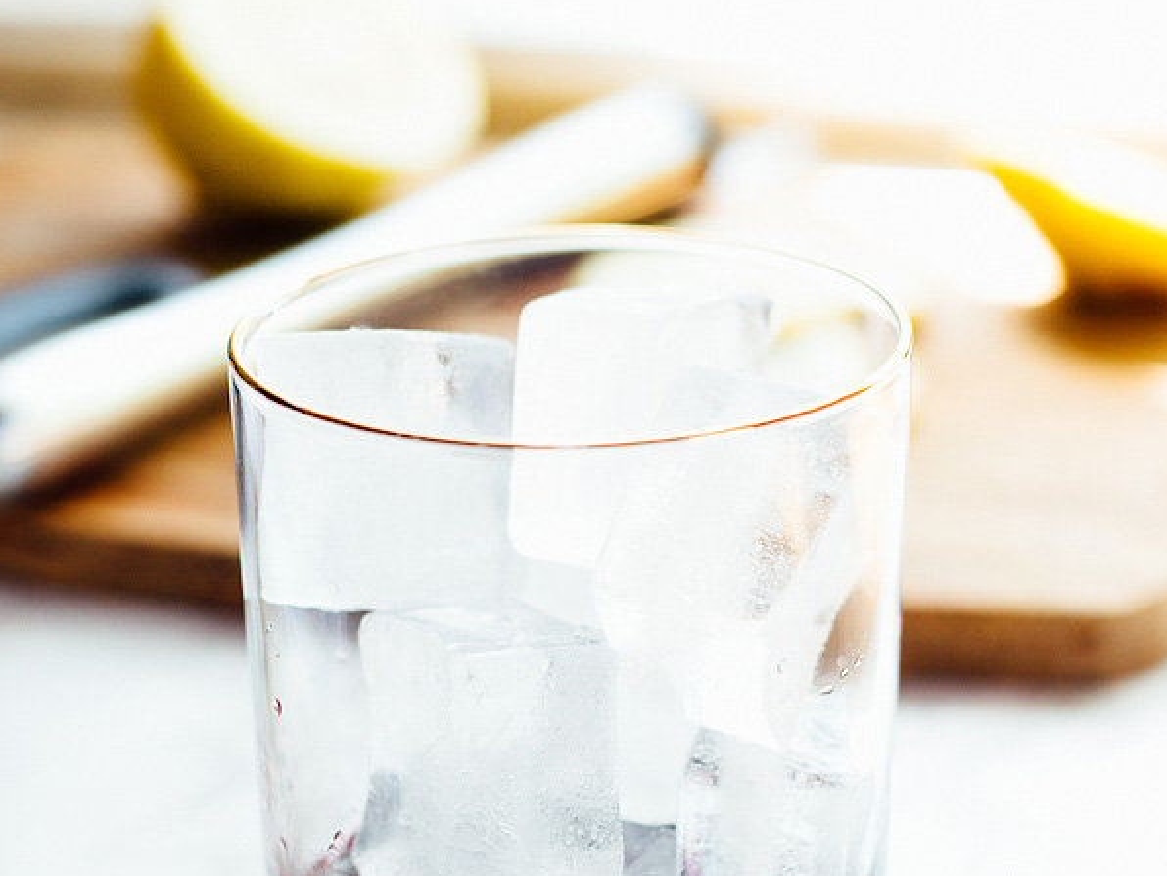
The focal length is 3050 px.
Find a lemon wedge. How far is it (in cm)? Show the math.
Position in the image: (298, 69)
Edge pixels: (159, 6), (466, 149)
Apparent size = sqrt((466 - 159)**2 + (149 - 6)**2) = 339 px
Physical size ~ 7.4 cm
Depth = focal length * physical size / apparent size = 3050 * 7.4 / 339 = 66.6 cm
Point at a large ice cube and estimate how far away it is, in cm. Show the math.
Position in the image: (721, 565)
Edge pixels: (694, 716), (774, 390)
Apparent size = sqrt((774 - 694)**2 + (716 - 390)**2) = 336 px
Physical size ~ 3.6 cm
Depth = focal length * physical size / apparent size = 3050 * 3.6 / 336 = 32.7 cm
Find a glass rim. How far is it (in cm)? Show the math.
Position in the image: (566, 247)
Edge pixels: (233, 330), (907, 312)
Apparent size = sqrt((907 - 233)**2 + (330 - 312)**2) = 674 px
Physical size ~ 8.0 cm
Depth = focal length * physical size / apparent size = 3050 * 8.0 / 674 = 36.2 cm
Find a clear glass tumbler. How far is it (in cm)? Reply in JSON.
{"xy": [572, 722], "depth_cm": 33.1}
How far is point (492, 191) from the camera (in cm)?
61.8
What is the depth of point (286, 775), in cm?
35.3
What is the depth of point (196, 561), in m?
0.521
